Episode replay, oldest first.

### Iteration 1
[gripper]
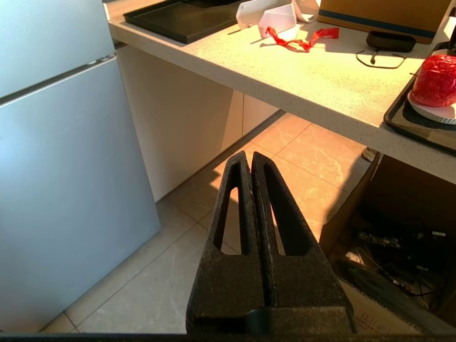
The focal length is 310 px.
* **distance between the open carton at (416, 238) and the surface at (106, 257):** 1172 mm
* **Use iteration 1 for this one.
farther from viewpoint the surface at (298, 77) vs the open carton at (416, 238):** The open carton at (416, 238)

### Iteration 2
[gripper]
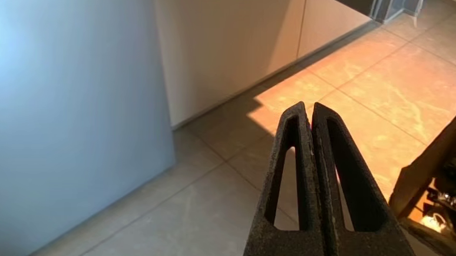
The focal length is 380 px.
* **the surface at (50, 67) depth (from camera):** 780 mm
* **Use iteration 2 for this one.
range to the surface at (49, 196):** 961 mm

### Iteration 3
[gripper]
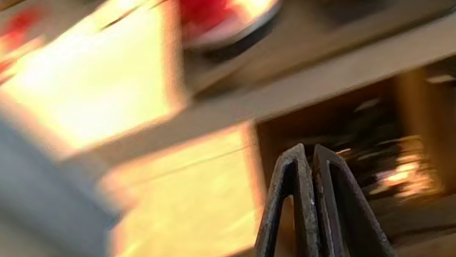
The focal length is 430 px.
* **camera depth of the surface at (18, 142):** 325 mm
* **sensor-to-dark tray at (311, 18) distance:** 406 mm

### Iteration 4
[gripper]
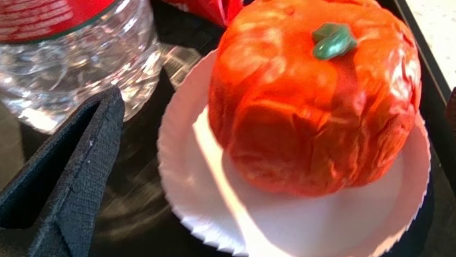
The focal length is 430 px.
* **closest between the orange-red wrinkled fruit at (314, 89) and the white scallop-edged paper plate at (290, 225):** The orange-red wrinkled fruit
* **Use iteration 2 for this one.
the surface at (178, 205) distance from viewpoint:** 1144 mm
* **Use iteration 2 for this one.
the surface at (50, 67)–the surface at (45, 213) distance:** 393 mm
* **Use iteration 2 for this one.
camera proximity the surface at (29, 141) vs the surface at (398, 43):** The surface at (29, 141)
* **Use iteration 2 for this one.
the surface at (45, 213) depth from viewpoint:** 980 mm
